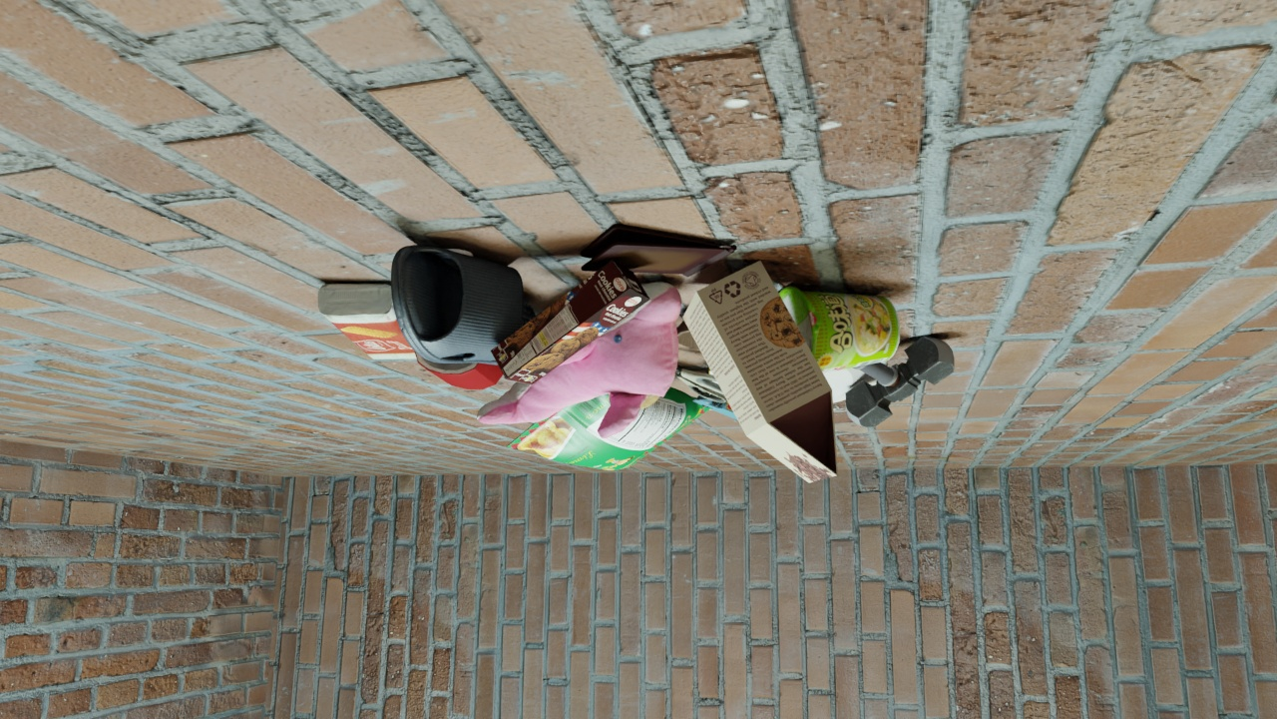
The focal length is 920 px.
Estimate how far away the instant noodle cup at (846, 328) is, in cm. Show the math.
Edge pixels: (783, 301), (897, 314)
True span ≈ 11.9 cm
Span in the image = √((897 − 783)² + (314 − 301)²) = 115 px
Distance = focal length × true span / span in the image = 920 × 11.9 / 115 = 95.2 cm
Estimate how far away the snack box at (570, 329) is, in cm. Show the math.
Edge pixels: (502, 376), (636, 278)
True span ≈ 15.0 cm
Span in the image = √((636 − 502)² + (376 − 278)²) = 166 px
Distance = focal length × true span / span in the image = 920 × 15.0 / 166 = 83.1 cm
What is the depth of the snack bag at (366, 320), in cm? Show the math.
Edge pixels: (320, 287), (414, 357)
True span ≈ 13.3 cm
Span in the image = √((414 − 320)² + (357 − 287)²) = 117 px
Distance = focal length × true span / span in the image = 920 × 13.3 / 117 = 104.6 cm
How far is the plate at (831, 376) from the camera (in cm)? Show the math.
Edge pixels: (695, 388), (896, 375)
True span ≈ 26.3 cm
Span in the image = √((896 − 695)² + (388 − 375)²) = 201 px
Distance = focal length × true span / span in the image = 920 × 26.3 / 201 = 120.4 cm
